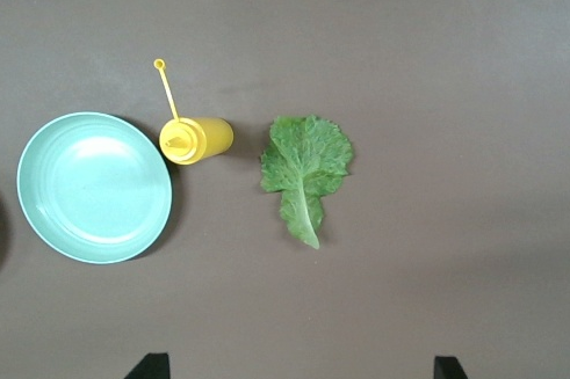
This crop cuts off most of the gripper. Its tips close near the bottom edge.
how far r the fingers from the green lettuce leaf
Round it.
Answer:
approximately 44 centimeters
